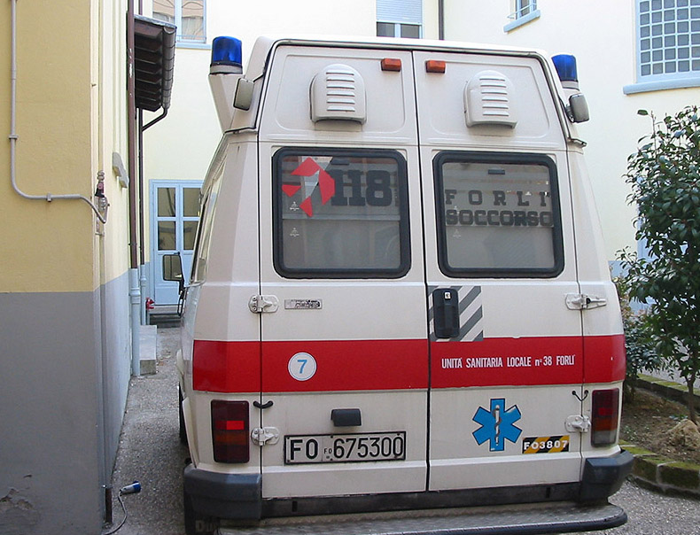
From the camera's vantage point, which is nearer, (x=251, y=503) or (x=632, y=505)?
(x=251, y=503)

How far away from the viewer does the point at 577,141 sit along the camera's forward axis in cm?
427

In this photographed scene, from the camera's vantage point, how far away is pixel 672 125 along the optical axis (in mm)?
6339

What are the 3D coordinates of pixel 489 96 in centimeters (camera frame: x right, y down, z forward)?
(69, -85, 414)

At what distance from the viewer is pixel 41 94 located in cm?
482

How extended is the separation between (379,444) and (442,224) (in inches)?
42.9

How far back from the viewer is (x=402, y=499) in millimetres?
3931

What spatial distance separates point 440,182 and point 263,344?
1.17 metres

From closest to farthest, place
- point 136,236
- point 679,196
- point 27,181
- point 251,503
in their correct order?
point 251,503, point 27,181, point 679,196, point 136,236

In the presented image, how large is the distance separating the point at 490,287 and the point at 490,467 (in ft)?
2.83

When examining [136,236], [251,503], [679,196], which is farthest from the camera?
[136,236]

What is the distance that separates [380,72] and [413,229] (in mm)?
806

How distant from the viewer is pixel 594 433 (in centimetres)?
409

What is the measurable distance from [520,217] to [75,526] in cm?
306

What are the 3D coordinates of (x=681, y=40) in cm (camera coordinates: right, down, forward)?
(550, -377, 1375)

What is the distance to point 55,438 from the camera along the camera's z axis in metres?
4.84

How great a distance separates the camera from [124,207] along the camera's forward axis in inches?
395

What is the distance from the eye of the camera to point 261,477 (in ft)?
12.5

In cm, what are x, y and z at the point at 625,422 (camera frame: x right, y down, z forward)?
(237, 133, 713)

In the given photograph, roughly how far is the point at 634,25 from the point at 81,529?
12.5 meters

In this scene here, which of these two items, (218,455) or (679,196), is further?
(679,196)

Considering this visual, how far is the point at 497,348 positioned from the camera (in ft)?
13.1
